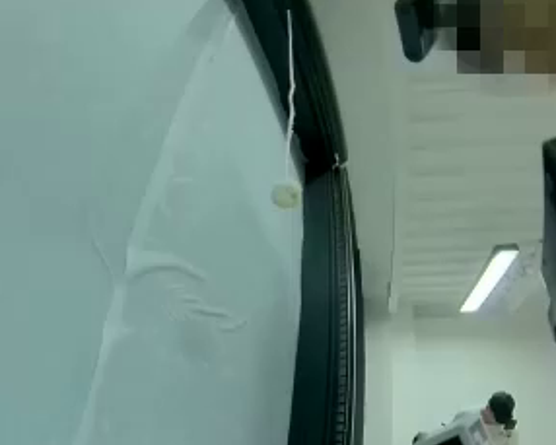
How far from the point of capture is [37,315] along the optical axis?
0.298 ft

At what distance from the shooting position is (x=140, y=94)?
19.6 centimetres

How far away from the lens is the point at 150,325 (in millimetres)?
154

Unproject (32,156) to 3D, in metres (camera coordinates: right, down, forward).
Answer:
(-0.105, -0.038, 0.108)

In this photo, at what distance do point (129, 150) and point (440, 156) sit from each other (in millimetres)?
2410

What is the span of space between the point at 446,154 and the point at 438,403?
227.3 centimetres

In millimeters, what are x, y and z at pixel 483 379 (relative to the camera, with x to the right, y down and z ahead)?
(2242, 1450, 2567)

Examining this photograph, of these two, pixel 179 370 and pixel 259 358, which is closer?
pixel 179 370

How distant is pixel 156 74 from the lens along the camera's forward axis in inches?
8.68

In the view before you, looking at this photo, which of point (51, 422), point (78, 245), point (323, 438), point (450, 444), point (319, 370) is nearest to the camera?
point (51, 422)

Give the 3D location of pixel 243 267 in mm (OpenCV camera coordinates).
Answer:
(-35, 46, 306)

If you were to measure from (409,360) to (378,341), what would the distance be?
0.387 metres

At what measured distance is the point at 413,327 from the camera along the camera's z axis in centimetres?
304.8

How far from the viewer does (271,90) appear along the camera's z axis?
579 mm

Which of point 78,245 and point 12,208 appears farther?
point 78,245

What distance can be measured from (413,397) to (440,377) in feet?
1.221

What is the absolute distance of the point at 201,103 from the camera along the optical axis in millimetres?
282

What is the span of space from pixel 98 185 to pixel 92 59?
3.30 inches

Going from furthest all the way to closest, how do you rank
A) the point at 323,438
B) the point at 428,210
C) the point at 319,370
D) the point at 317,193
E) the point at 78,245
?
1. the point at 428,210
2. the point at 317,193
3. the point at 319,370
4. the point at 323,438
5. the point at 78,245

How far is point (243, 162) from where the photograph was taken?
0.361 metres

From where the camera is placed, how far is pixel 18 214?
0.313 ft

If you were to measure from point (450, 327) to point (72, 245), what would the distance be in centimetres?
370.5

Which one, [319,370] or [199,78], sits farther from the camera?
[319,370]
